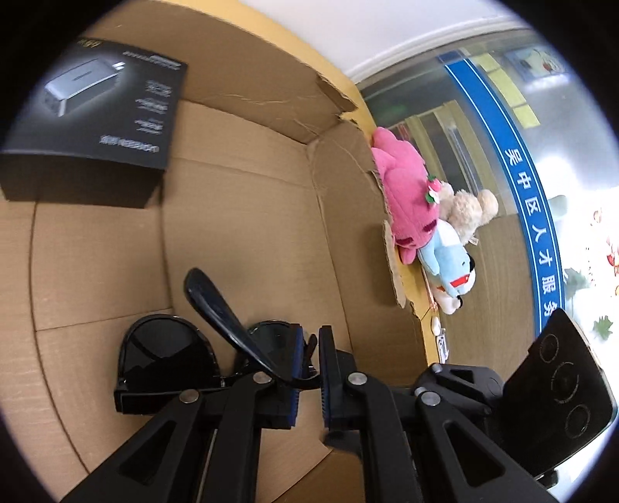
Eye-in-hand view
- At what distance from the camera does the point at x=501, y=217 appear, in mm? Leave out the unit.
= 502
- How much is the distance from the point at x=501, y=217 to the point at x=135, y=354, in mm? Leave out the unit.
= 771
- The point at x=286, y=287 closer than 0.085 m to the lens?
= nope
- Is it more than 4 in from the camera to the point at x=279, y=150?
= yep
